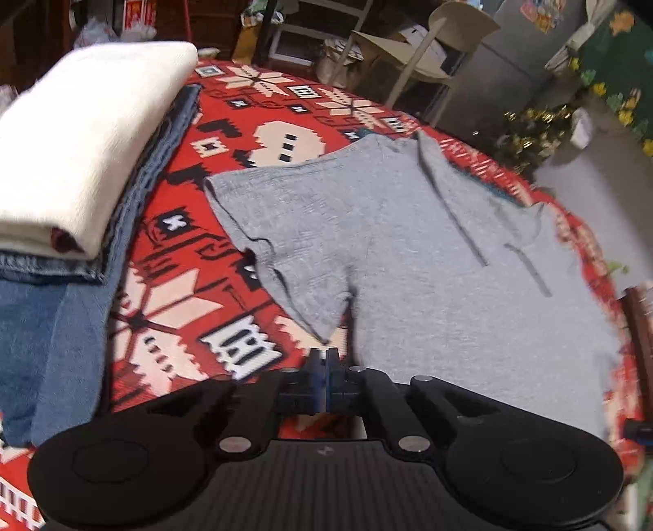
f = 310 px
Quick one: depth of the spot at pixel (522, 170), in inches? 51.7 inches
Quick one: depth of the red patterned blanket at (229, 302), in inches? 7.0 inches
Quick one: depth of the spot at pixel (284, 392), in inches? 3.8 inches
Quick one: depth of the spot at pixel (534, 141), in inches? 45.4 inches
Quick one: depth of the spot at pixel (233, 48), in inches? 46.6 inches
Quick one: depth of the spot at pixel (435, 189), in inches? 11.8 inches
